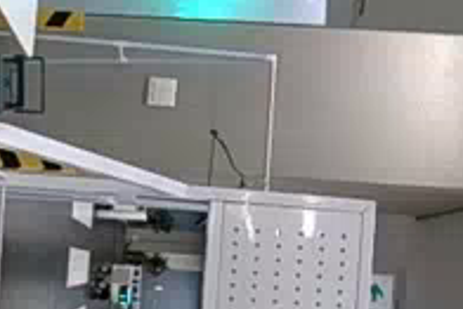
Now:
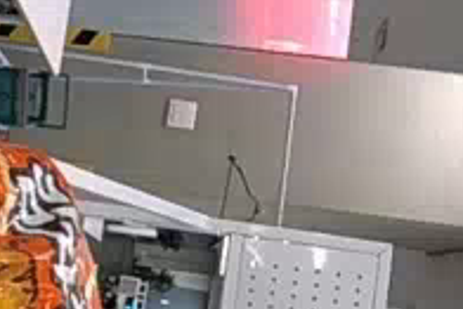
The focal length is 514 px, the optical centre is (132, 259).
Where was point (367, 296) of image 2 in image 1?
[352, 255]
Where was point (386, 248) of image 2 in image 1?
[369, 206]
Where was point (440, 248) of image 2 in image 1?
[430, 212]
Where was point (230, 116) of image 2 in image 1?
[210, 91]
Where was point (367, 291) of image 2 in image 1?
[352, 250]
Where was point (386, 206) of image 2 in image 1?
[372, 172]
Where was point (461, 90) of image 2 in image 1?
[442, 50]
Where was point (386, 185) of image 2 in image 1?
[371, 150]
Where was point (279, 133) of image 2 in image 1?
[261, 104]
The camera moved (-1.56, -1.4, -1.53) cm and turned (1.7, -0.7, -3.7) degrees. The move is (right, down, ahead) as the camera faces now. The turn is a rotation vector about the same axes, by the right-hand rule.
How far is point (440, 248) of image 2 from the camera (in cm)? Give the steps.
Match in image 1: (430, 212)
Lens distortion: small
Corrected for the turn = (430, 212) rotated by (-1.7, 0.7, 3.7) degrees = (440, 247)
Shift in y = 247 - 248 = -1 px, too small to triangulate
Depth ≈ 265.4 cm
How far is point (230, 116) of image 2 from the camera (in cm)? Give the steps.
Match in image 1: (210, 91)
Lens distortion: small
Corrected for the turn = (210, 91) rotated by (-1.7, 0.7, 3.7) degrees = (226, 113)
Shift in x = 226 - 230 = -4 px, too small to triangulate
Depth ≈ 224.9 cm
